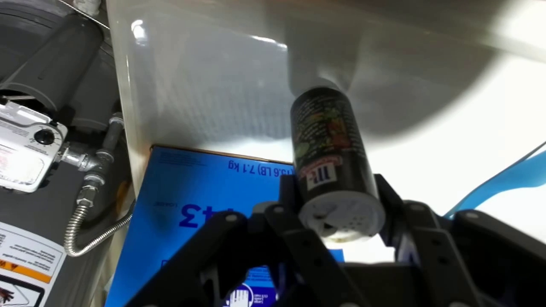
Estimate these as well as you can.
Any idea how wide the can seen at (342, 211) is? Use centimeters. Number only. 3.6
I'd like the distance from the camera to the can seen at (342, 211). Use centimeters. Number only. 14.0
